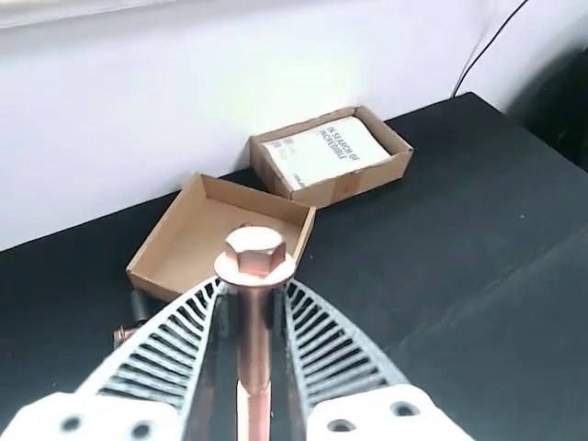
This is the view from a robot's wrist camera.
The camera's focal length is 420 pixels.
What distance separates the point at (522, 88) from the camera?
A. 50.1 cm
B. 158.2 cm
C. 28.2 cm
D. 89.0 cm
D
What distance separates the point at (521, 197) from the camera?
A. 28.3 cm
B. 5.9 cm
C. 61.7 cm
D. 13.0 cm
C
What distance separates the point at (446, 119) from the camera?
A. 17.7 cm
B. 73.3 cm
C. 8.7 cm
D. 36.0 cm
B
